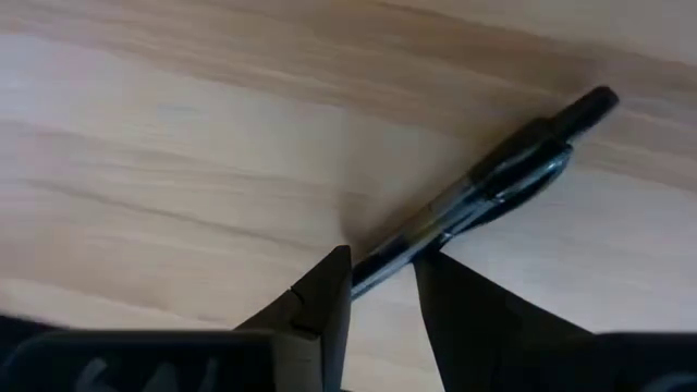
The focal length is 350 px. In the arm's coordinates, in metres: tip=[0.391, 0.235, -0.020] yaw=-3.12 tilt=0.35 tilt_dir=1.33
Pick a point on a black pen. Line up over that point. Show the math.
Black pen: at (484, 202)
Spot straight below the gripper: (383, 257)
Error right in the image ≈ 0.025 m
Error up in the image ≈ 0.023 m
Image right, in the arm's axes = (cos(yaw), sin(yaw)) = (cos(-3.12), sin(-3.12)) = (-1.000, -0.022)
Image up, in the arm's axes = (-sin(yaw), cos(yaw)) = (0.022, -1.000)
Move = error right × image right + error up × image up = 0.025 × (-1.000, -0.022) + 0.023 × (0.022, -1.000) = (-0.024, -0.024) m
Target = tip + move = (0.391, 0.235) + (-0.024, -0.024) = (0.367, 0.211) m
Length of the move = √((-0.024)² + (-0.024)²) = 0.034 m
Lined up before the move (within 0.02 m)? 0.034 ≥ 0.02, so no
